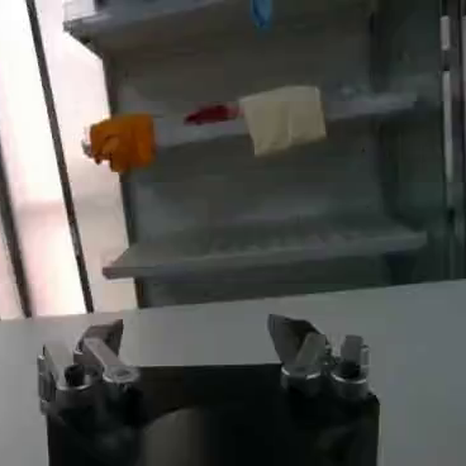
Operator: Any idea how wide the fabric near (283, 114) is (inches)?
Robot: approx. 7.4 inches
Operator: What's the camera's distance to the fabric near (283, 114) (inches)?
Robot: approx. 42.3 inches
